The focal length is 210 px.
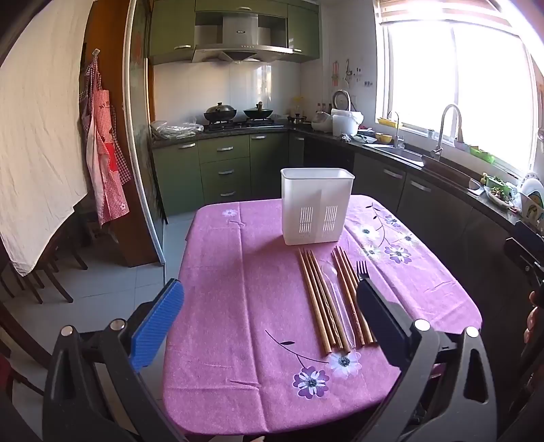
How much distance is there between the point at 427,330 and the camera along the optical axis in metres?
0.055

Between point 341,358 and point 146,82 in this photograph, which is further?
point 146,82

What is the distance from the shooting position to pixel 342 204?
0.415m

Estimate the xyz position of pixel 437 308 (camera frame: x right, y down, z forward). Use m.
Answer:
(0.319, 0.163, 0.277)

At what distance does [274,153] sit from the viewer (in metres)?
1.949

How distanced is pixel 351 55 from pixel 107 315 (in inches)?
115.06

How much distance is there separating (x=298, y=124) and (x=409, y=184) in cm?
147.6

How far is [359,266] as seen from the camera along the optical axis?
0.395 metres

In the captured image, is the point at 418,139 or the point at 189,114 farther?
the point at 189,114

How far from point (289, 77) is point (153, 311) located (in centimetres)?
274.6

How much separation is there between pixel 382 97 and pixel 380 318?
2.020 meters

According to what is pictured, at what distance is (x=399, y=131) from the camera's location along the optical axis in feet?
4.314

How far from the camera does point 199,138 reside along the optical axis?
1.606m

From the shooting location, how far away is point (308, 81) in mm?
2034

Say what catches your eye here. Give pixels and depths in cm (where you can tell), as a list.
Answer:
- purple flowered tablecloth [238,305]: 32.4 cm
- sink counter [407,153]: 119.0 cm
- tiled floor [113,289]: 113.5 cm
- black plastic fork [361,270]: 38.1 cm
- white slotted utensil holder [317,206]: 41.0 cm
- clear plastic spoon [336,300]

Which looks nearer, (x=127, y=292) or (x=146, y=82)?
(x=127, y=292)

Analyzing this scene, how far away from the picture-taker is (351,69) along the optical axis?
4.957 feet

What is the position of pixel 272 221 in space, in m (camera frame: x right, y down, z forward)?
(0.008, -0.004, 0.547)
